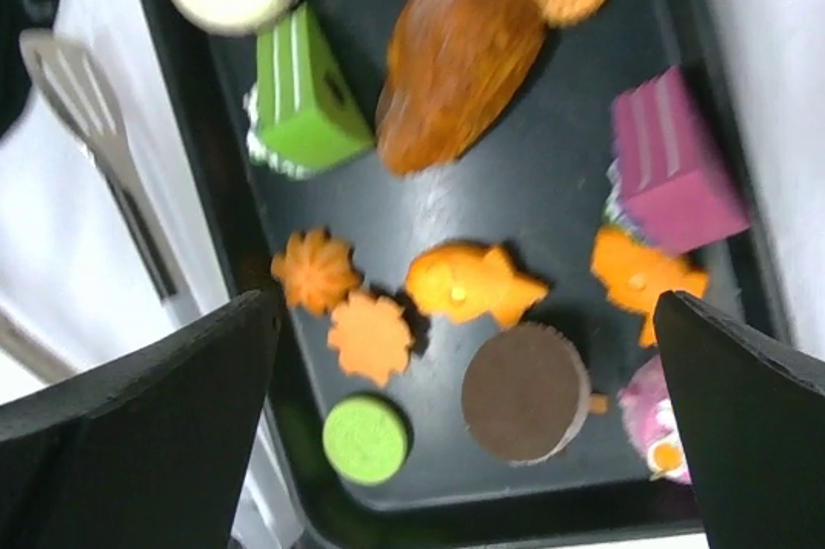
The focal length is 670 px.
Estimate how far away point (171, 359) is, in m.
0.10
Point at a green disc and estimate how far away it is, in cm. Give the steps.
Location: (362, 440)
Edges: (346, 401), (386, 480)
Size in pixels = √((386 - 346)² + (480 - 401)²) = 89 px
Actual size ≈ 4.4 cm
Depth = focal length · actual size / size in pixels = 670 · 4.4 / 89 = 33.1 cm
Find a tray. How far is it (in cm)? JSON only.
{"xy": [462, 503], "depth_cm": 32.7}
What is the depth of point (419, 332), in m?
0.32
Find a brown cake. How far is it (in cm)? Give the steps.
Location: (525, 391)
Edges: (477, 442), (573, 346)
Size in pixels = √((573 - 477)² + (442 - 346)²) = 136 px
Actual size ≈ 5.8 cm
Depth = focal length · actual size / size in pixels = 670 · 5.8 / 136 = 28.6 cm
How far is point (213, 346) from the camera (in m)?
0.11
